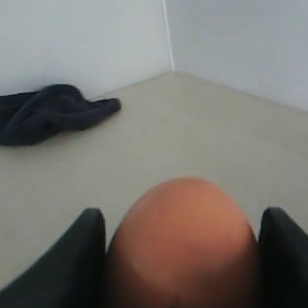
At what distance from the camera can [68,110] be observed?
2.207 feet

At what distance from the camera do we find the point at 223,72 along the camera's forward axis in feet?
2.428

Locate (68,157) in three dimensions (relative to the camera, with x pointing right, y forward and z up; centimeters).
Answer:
(-11.6, 60.6, -0.4)

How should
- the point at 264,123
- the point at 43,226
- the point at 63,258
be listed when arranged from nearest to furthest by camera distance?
1. the point at 63,258
2. the point at 43,226
3. the point at 264,123

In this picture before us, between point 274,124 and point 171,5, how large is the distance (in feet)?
1.072

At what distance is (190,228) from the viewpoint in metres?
0.099

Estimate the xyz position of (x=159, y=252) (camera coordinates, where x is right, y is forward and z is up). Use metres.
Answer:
(0.001, 0.097, -0.021)

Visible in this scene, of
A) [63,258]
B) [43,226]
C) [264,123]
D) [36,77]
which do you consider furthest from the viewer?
[36,77]

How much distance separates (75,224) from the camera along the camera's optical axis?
0.360ft

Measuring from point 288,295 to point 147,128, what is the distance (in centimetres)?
56.1

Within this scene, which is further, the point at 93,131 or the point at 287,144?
the point at 93,131

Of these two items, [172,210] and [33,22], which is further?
[33,22]

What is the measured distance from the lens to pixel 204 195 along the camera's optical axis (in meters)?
0.110

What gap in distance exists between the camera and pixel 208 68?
0.771 m

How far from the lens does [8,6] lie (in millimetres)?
654

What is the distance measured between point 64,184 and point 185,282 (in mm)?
466

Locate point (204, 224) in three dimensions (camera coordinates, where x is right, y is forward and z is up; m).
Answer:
(0.012, 0.101, -0.016)

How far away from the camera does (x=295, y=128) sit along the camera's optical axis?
578mm

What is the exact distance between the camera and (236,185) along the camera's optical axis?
18.99 inches

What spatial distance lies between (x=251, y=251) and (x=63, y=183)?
461 mm

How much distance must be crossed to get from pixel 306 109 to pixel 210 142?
156mm

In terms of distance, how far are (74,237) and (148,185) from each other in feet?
1.344

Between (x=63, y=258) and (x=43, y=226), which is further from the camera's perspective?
(x=43, y=226)
